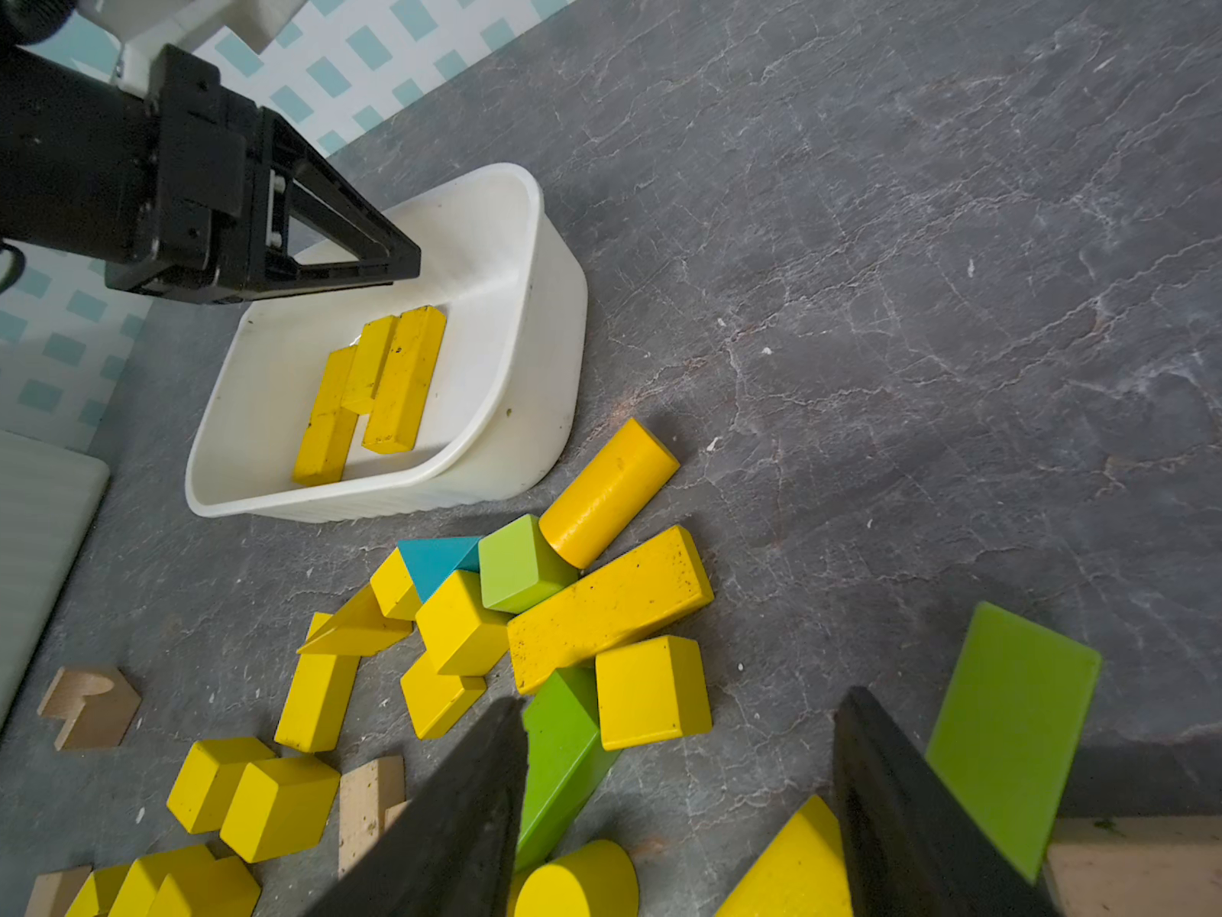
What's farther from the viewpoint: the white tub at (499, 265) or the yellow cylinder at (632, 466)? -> the white tub
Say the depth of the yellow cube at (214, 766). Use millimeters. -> The depth is 256 millimeters.
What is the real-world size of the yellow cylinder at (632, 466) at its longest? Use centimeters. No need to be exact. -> Maybe 6 centimeters.
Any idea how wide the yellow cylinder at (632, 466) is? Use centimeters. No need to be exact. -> Probably around 3 centimeters.
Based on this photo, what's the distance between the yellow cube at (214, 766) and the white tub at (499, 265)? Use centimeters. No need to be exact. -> Around 29 centimeters.
